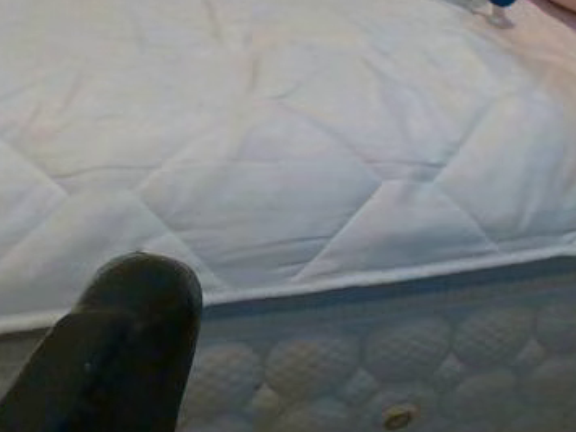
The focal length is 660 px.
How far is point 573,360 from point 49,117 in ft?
1.380

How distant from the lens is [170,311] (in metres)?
0.086

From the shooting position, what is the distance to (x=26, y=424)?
6.4cm

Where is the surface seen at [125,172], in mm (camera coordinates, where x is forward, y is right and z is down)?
(398, -94, -25)

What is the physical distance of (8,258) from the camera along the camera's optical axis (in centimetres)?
36.9

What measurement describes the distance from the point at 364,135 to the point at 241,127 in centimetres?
8.1

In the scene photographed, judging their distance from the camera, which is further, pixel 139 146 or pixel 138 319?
pixel 139 146

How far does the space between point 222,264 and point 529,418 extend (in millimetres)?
320

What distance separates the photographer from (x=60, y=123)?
1.382 feet

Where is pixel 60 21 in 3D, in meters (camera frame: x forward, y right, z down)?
(0.540, -0.176, -0.151)

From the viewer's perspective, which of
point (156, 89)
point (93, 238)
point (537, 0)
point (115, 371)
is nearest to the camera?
point (115, 371)

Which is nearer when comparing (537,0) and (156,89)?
(156,89)

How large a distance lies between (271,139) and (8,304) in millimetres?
178

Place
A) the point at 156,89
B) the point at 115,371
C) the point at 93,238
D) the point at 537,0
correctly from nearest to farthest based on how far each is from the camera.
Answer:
the point at 115,371
the point at 93,238
the point at 156,89
the point at 537,0

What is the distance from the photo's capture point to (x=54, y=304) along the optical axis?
37.0cm

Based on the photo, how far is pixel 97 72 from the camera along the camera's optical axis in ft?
1.546

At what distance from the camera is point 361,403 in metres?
0.470

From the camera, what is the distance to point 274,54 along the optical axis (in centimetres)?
50.9

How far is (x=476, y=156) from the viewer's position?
439mm

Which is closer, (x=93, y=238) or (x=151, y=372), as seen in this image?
(x=151, y=372)

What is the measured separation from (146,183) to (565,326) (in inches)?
12.52

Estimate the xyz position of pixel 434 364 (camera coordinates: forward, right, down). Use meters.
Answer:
(0.464, 0.106, 0.108)

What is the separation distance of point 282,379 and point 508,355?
0.574 ft
